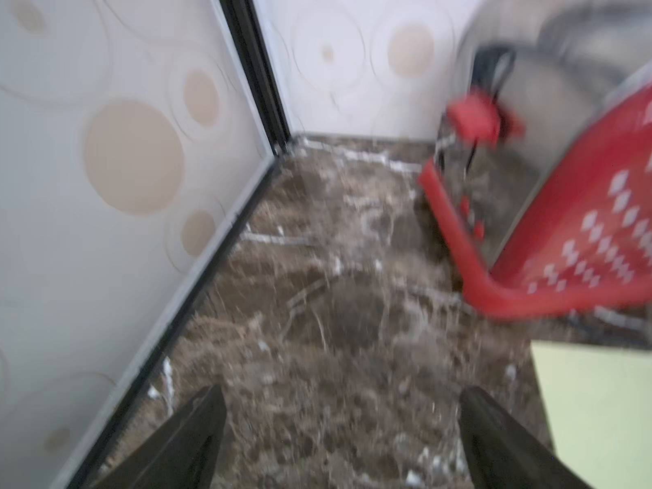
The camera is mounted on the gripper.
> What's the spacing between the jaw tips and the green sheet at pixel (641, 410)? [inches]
Roughly 9.4 inches.
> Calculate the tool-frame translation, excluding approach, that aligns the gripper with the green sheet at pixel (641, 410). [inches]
8.3 inches right, 3.8 inches down.
